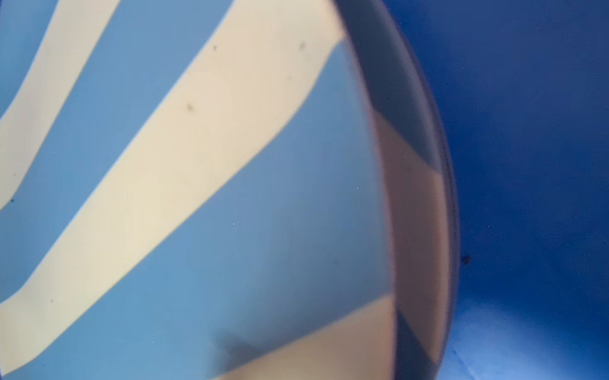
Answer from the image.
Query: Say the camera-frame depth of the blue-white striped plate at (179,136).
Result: 10.3 cm
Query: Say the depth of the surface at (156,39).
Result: 10.6 cm
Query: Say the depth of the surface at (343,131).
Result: 7.1 cm
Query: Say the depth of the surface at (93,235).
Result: 13.2 cm
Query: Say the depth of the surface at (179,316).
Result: 10.4 cm
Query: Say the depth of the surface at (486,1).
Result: 11.6 cm
